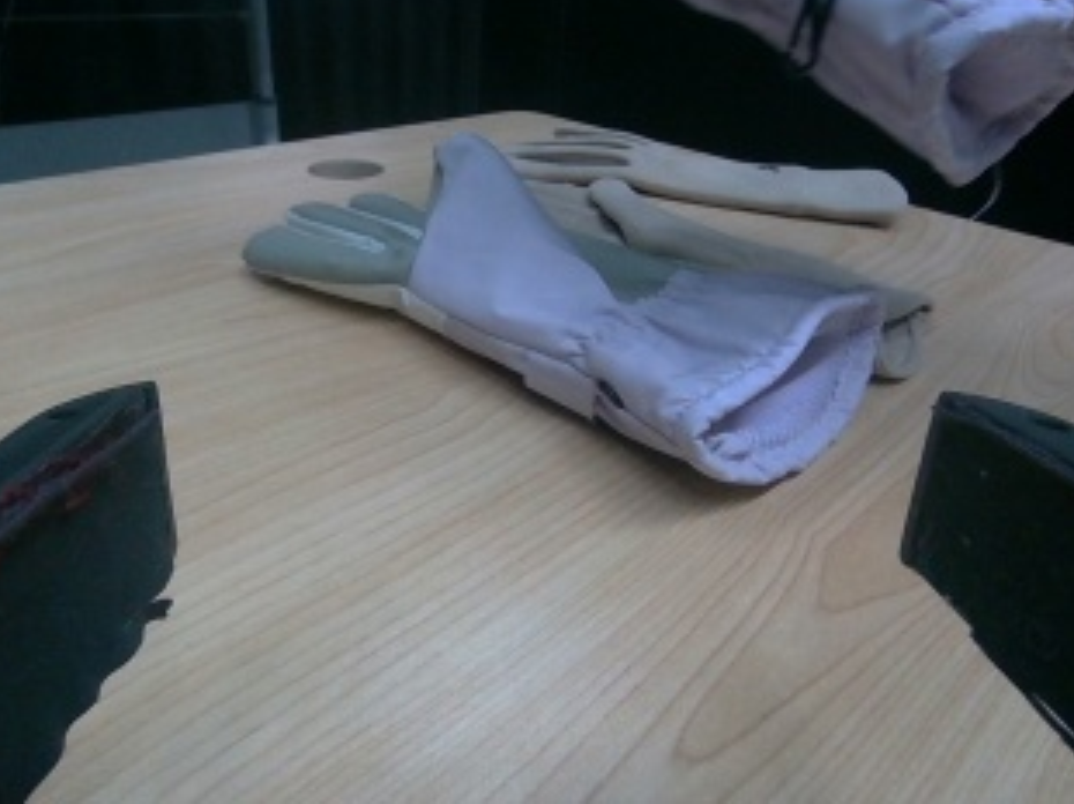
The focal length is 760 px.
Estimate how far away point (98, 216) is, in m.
0.397
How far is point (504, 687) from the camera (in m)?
0.157
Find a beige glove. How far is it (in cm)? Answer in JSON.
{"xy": [857, 195], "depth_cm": 44.0}
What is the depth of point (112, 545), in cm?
7.3
